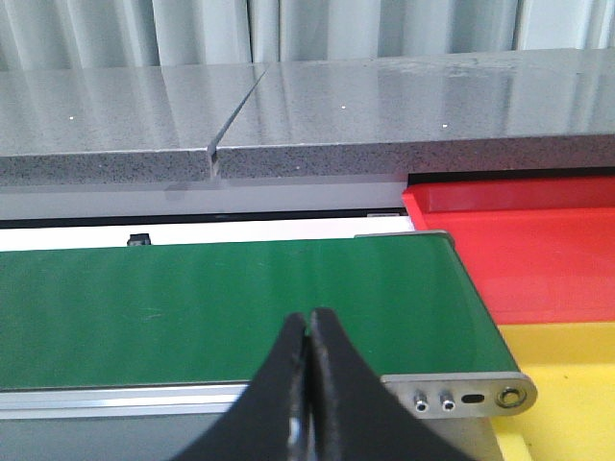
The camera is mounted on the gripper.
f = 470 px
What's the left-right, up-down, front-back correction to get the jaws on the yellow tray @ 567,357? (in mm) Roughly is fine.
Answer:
Right by 181 millimeters / down by 139 millimeters / forward by 185 millimeters
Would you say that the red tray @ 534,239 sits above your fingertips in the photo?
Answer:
Yes
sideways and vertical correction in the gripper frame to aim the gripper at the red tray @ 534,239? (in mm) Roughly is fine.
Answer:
Right by 234 millimeters / down by 123 millimeters
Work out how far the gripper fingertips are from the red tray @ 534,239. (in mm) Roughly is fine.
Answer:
Roughly 448 millimeters
